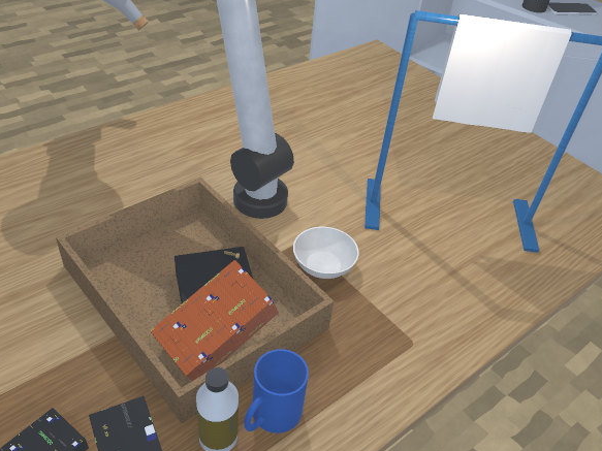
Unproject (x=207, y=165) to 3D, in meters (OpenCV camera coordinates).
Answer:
(-0.212, -0.135, 1.361)

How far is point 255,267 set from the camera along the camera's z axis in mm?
1139

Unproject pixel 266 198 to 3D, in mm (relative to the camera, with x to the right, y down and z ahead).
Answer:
(-70, -55, 1239)

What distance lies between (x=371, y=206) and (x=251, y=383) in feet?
1.632

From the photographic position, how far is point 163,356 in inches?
38.49

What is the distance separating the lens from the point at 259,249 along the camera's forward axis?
1.112 metres

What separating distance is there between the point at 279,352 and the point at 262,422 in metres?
0.110

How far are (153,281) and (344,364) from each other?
379mm

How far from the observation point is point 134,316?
3.388 ft

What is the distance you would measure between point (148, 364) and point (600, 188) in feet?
3.687

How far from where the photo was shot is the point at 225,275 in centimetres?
96.0

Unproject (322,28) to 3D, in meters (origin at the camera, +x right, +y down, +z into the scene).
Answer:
(0.070, -0.633, 1.939)

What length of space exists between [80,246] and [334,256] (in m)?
0.473

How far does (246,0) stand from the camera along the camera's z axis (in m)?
1.021

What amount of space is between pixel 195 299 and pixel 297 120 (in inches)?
28.20

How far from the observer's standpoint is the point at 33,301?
3.417 ft

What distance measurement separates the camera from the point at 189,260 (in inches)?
42.26

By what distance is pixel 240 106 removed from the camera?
112.4 cm
